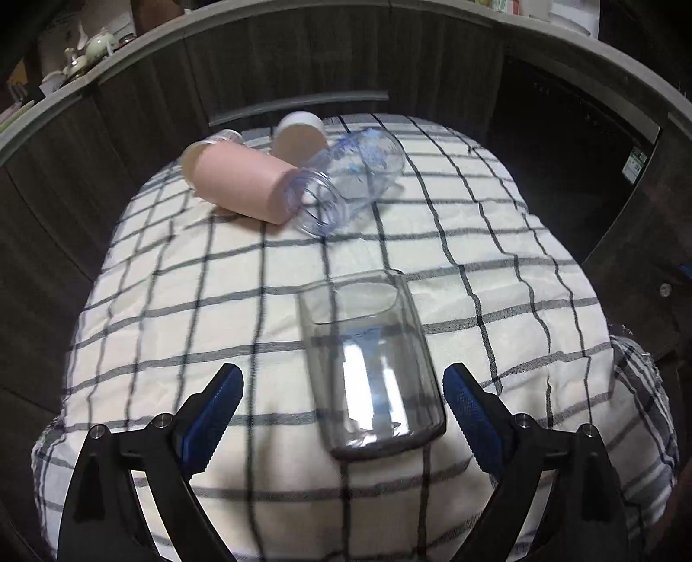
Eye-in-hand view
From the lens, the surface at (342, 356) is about 0.18 m away.
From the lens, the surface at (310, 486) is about 0.13 m away.
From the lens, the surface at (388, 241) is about 0.24 m away.
